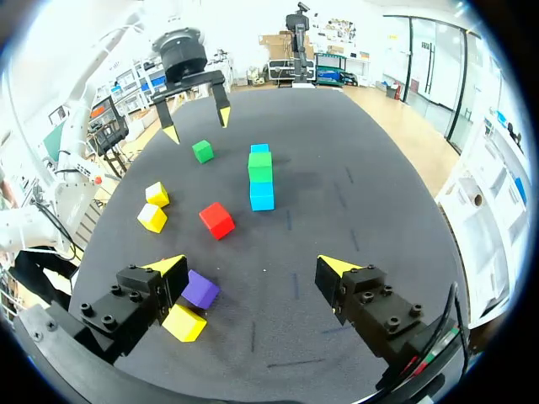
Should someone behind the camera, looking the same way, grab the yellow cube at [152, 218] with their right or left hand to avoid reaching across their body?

left

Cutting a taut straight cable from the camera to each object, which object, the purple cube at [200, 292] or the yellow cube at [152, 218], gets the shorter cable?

the purple cube

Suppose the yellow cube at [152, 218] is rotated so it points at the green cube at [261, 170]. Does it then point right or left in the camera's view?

right

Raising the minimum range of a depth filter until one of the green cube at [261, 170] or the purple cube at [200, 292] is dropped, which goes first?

the purple cube

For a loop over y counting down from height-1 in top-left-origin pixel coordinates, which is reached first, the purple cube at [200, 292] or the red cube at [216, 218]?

the purple cube

